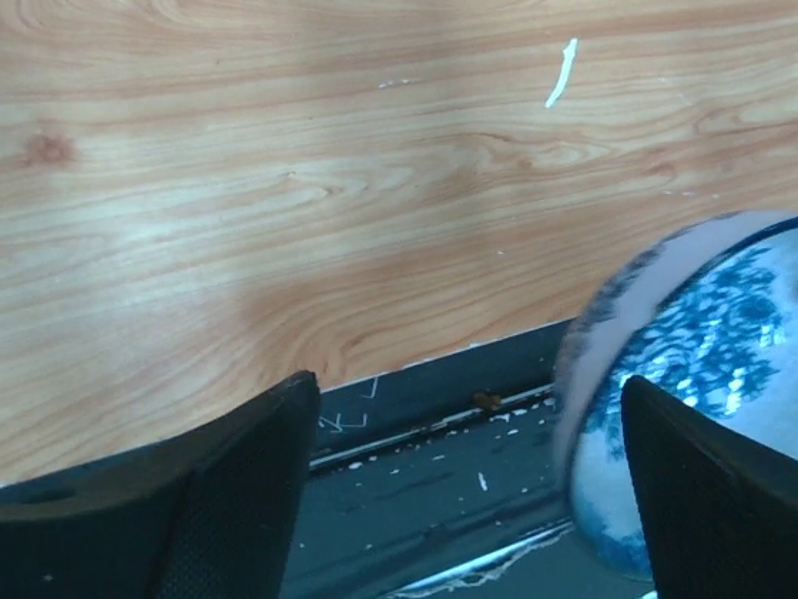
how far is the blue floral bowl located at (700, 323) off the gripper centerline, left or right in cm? Right by 7.0 centimetres.
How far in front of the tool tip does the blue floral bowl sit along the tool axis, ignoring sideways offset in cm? ~3.7 centimetres.
